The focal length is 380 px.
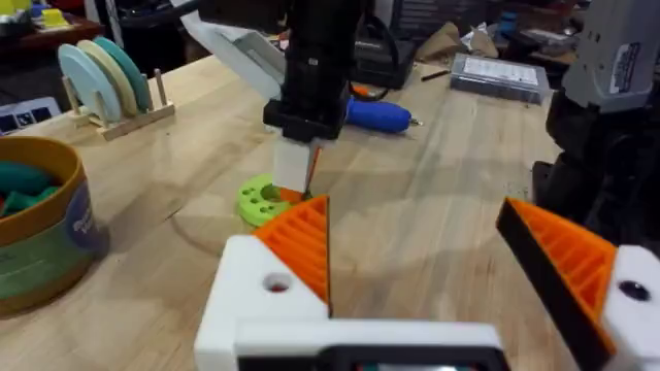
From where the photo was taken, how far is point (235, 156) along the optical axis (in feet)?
1.737

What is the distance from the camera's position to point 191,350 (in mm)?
294

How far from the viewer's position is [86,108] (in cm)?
56.9

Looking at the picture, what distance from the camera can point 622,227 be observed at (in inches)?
15.04

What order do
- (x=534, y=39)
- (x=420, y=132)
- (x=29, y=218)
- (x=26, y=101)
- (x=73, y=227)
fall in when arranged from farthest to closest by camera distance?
(x=534, y=39) > (x=26, y=101) > (x=420, y=132) > (x=73, y=227) > (x=29, y=218)

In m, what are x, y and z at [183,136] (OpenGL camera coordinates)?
(-0.215, 0.079, -0.562)

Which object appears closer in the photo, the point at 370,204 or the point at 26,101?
the point at 370,204

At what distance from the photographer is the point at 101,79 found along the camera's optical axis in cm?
50.2

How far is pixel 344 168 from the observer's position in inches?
20.59

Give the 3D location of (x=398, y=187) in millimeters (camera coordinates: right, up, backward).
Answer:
(94, 3, -495)

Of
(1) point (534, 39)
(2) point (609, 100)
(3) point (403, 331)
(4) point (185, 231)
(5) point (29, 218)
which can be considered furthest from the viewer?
(1) point (534, 39)

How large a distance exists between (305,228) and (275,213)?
24.3 cm

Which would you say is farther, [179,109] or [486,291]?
[179,109]

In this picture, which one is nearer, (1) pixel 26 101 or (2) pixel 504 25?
(1) pixel 26 101

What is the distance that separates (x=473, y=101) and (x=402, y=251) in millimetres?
487

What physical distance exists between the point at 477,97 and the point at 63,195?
73.7cm

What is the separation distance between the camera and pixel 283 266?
0.139 meters

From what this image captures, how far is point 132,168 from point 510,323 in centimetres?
46.7

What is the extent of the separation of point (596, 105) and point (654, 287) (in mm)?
270

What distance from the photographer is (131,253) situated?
371mm

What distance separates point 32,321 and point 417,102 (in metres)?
0.659

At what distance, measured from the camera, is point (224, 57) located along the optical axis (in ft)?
1.072

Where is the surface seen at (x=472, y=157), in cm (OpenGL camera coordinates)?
(22.4, 5.0, -57.6)
